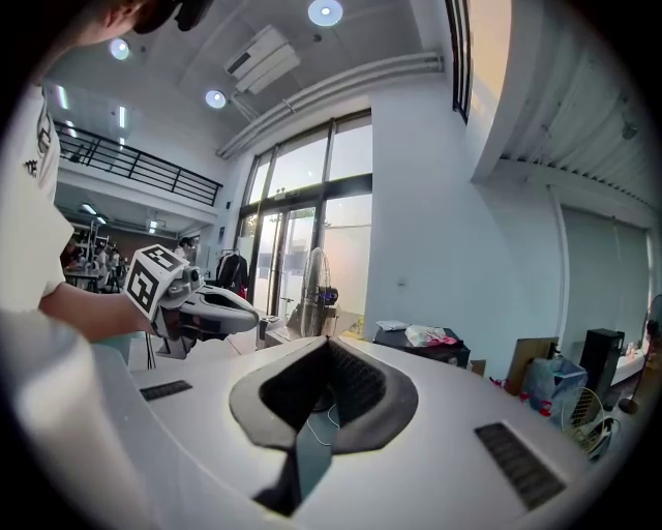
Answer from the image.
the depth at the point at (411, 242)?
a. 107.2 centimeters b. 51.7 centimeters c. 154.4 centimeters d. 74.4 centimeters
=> c
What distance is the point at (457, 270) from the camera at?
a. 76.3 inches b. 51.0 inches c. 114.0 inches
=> b
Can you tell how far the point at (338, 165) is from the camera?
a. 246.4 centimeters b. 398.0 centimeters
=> a
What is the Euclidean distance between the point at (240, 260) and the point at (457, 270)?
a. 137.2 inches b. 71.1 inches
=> a
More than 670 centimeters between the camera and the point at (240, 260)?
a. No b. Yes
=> a
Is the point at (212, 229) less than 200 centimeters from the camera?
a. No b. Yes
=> a
